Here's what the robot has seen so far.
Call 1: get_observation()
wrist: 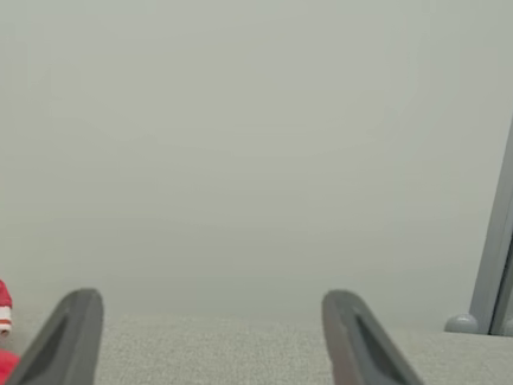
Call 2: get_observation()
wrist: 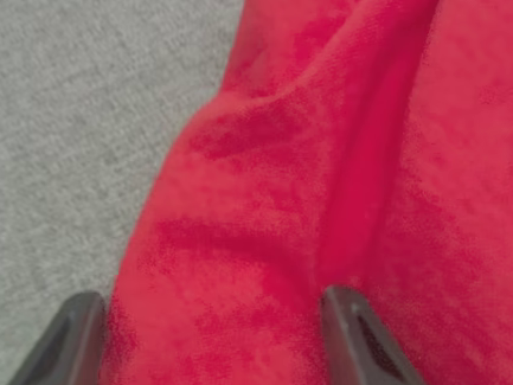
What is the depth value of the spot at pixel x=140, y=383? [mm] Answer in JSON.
{"estimate_mm": 90}
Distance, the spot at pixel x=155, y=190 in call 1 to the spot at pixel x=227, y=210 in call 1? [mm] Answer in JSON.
{"estimate_mm": 93}
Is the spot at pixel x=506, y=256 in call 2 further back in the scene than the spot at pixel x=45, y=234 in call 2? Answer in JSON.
{"estimate": false}
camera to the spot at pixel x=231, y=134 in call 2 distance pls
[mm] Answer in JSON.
{"estimate_mm": 106}
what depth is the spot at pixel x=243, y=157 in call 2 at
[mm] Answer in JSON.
{"estimate_mm": 105}
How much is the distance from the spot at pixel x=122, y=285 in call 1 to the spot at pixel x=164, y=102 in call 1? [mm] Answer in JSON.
{"estimate_mm": 253}
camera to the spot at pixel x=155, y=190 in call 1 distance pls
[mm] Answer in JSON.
{"estimate_mm": 726}
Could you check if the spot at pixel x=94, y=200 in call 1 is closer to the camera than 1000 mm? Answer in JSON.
{"estimate": true}
